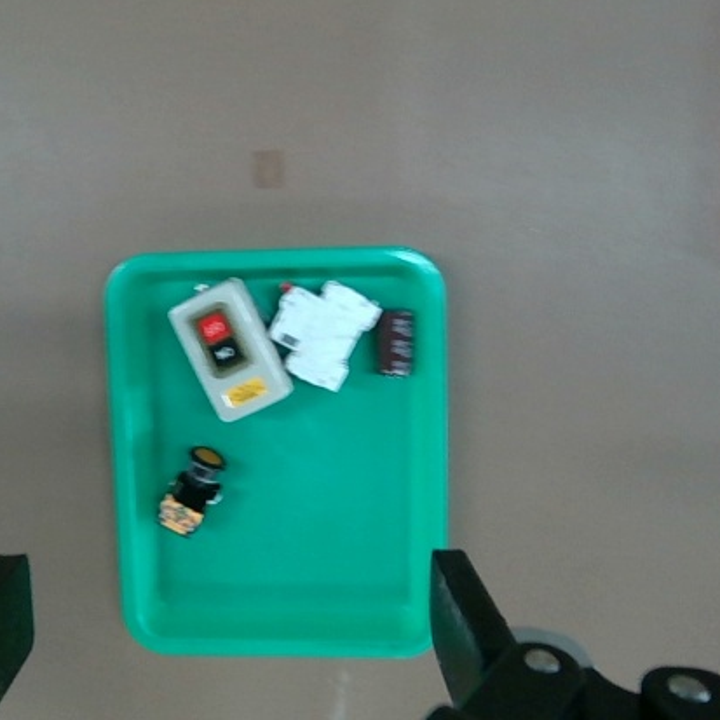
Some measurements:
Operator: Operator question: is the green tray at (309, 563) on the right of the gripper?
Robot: yes
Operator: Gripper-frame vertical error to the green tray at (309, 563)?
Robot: You'd move 18.8 cm down.
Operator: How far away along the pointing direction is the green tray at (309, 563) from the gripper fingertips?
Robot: Something like 39.0 cm.
